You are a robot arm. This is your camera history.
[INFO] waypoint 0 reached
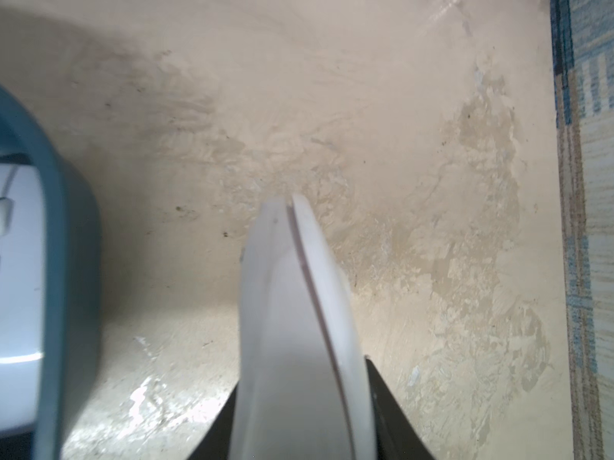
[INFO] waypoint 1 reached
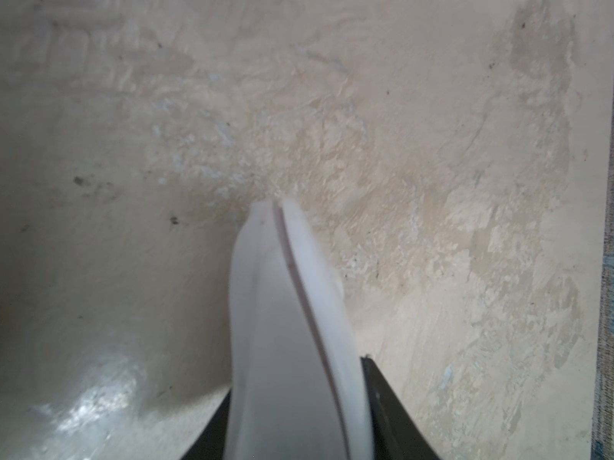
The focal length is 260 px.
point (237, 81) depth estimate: 101 millimetres
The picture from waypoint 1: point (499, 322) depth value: 182 millimetres
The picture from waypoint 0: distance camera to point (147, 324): 146 millimetres
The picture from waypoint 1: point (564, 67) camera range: 189 millimetres
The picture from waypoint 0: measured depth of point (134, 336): 144 millimetres
